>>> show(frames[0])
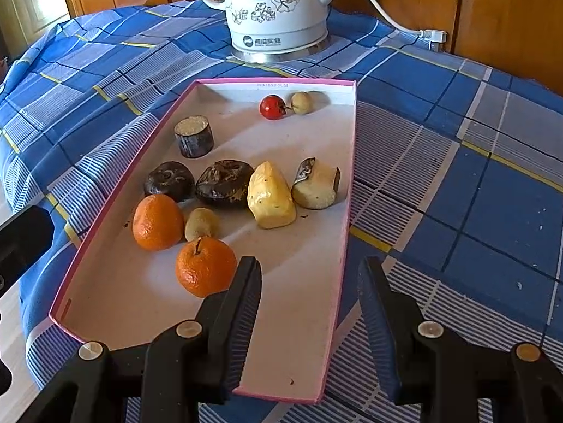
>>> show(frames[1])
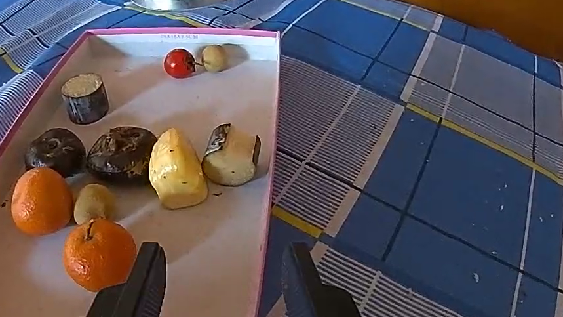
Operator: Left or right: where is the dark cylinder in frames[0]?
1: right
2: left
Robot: 2: left
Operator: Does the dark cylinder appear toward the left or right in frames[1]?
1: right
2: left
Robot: 2: left
